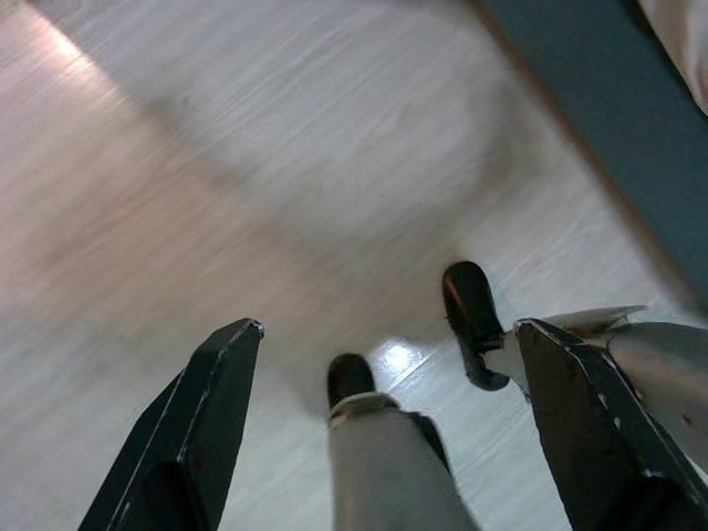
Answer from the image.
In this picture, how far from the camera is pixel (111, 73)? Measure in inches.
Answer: Pixel (111, 73) sits about 24.1 in away.
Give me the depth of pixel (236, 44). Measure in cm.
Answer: Roughly 62.2 cm from the viewpoint.
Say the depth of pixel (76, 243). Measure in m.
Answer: Somewhere near 0.612 m.
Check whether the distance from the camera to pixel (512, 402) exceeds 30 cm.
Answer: yep
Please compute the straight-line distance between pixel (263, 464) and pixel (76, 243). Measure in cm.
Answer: It's about 40.0 cm.
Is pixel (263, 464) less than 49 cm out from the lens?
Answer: nope
